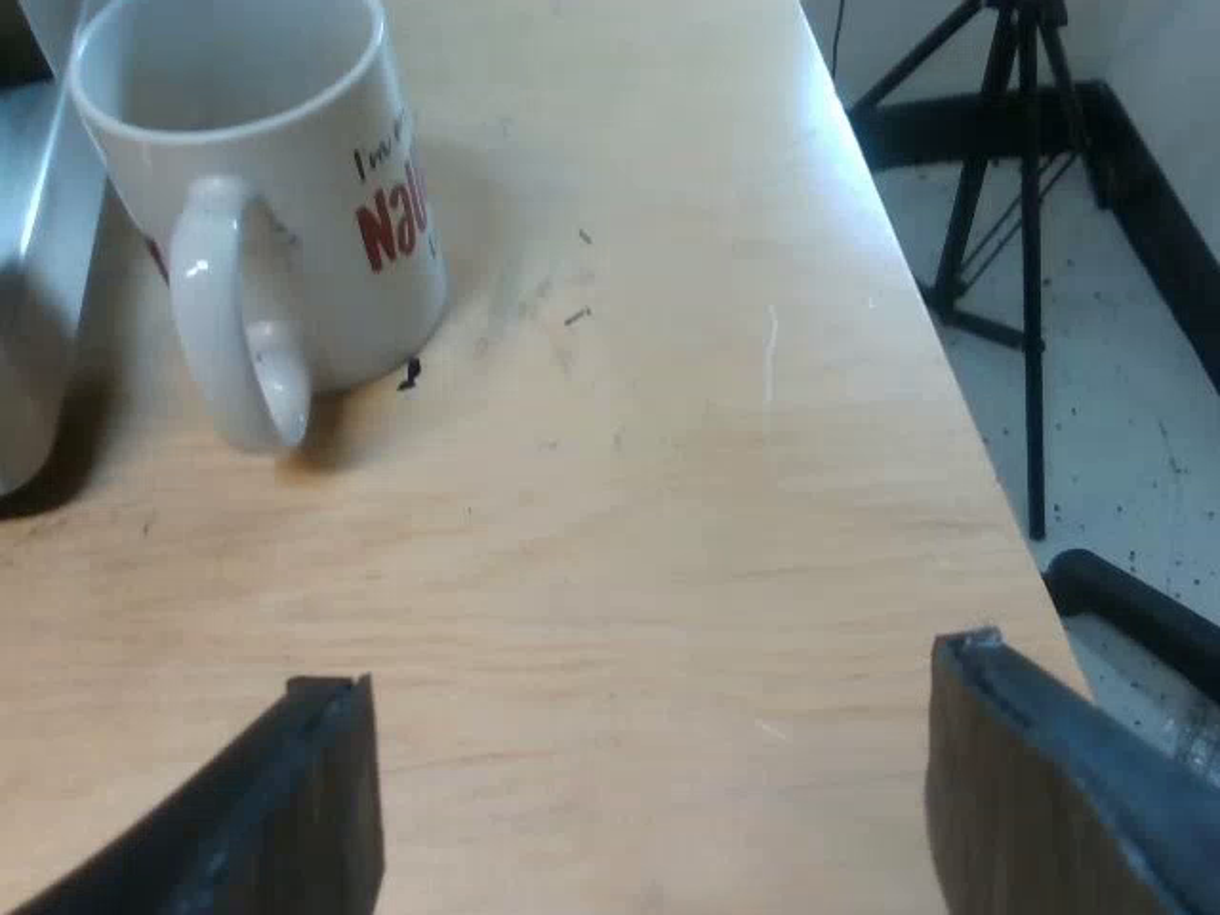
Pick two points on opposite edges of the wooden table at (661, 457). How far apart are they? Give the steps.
Actual size ≈ 27.2 cm
Endpoints: (60, 457), (988, 457)
Size in pixels = 988 − 60 = 928 px
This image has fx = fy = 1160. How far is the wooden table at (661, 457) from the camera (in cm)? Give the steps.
Depth = focal length × actual size ÷ size in pixels = 1160 × 27.2 ÷ 928 = 34.0 cm
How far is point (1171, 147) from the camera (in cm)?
136.3
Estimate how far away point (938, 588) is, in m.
0.312
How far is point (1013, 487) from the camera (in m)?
1.258
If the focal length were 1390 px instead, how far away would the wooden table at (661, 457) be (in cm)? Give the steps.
Depth = focal length × actual size ÷ size in pixels = 1390 × 27.2 ÷ 928 = 40.7 cm
